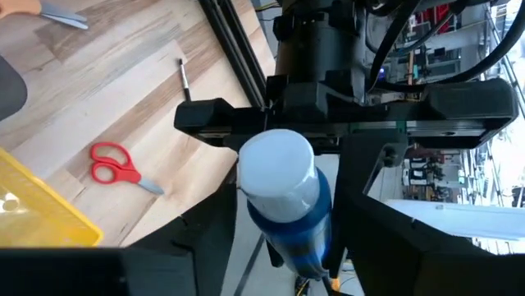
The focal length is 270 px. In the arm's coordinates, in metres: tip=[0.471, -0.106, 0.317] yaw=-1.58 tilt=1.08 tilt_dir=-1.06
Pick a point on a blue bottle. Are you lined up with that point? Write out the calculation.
Blue bottle: at (289, 197)
Where the gripper would land if lowered vertically: (288, 194)
Error right in the picture ≈ -0.020 m
Error up in the picture ≈ 0.001 m
Picture right, in the arm's axes = (cos(yaw), sin(yaw)) = (cos(-1.58), sin(-1.58)) = (-0.009, -1.000)
Picture up, in the arm's axes = (-sin(yaw), cos(yaw)) = (1.000, -0.009)
Move = error right · picture right + error up · picture up = -0.020 · (-0.009, -1.000) + 0.001 · (1.000, -0.009) = (0.001, 0.020) m
New position = tip + move = (0.471, -0.106) + (0.001, 0.020) = (0.472, -0.086) m
Length of the move = √(0.001² + 0.020²) = 0.02002 m
Lined up (within 0.02 m)? 0.02002 ≥ 0.02, so no
